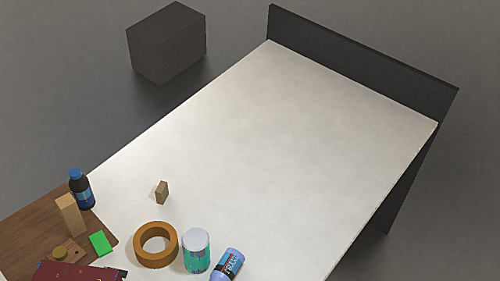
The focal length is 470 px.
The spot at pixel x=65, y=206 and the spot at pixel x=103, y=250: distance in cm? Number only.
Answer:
15.4
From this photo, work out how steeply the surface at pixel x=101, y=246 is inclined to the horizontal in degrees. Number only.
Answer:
0
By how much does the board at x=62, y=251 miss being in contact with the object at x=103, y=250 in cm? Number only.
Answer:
2.1
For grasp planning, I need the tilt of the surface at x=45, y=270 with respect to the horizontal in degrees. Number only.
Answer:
0
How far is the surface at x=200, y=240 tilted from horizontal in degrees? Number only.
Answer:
0
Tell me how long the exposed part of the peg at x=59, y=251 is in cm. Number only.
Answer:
1.7
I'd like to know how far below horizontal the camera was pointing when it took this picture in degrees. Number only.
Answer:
48
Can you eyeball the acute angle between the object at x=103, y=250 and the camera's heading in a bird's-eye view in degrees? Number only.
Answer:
37
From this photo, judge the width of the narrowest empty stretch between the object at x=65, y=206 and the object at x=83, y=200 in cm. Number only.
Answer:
3.4
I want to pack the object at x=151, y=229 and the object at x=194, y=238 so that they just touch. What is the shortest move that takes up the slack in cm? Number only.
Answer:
2.4
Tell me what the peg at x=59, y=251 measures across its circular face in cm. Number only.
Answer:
3.4
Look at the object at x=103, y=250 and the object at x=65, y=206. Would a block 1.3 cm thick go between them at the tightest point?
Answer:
Yes
